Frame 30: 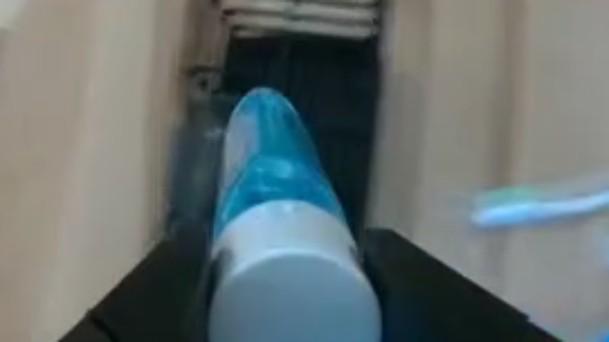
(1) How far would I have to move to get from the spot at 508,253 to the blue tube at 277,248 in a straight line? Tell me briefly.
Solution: 11.6 in or so.
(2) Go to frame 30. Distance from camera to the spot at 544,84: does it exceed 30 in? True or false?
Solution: False.
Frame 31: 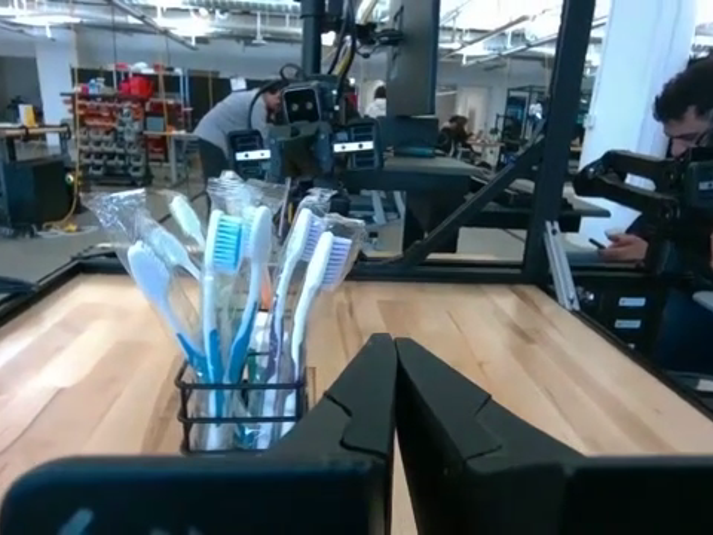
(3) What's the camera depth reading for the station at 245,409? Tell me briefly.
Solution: The depth is 11.1 in.
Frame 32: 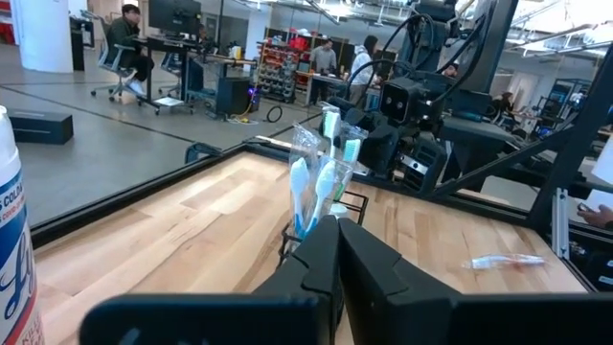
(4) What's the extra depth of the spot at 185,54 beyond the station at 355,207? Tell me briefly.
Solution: The gap is 116.6 in.
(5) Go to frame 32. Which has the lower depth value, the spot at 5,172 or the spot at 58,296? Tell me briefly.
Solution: The nearer one is the spot at 5,172.
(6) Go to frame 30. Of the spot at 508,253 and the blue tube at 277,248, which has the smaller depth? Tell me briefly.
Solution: I'd say the blue tube at 277,248.
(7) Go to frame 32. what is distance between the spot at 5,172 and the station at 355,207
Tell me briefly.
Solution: Roughly 19.6 in.
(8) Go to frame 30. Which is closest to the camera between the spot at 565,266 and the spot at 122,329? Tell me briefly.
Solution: The spot at 122,329.
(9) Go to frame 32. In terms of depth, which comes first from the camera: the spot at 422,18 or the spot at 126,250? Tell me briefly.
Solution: Should be the spot at 126,250.
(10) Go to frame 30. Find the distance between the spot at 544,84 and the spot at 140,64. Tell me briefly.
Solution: About 8.1 in.
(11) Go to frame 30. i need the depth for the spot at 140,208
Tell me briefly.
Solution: The spot at 140,208 sits about 14.5 in away.
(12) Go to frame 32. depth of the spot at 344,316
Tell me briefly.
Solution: Roughly 13.5 in from the viewpoint.
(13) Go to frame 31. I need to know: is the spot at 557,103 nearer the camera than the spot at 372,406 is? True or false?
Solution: False.
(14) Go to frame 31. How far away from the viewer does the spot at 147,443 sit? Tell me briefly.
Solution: Maybe 13.9 in.
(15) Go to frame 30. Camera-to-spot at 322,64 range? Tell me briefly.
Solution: 14.3 in from the camera.
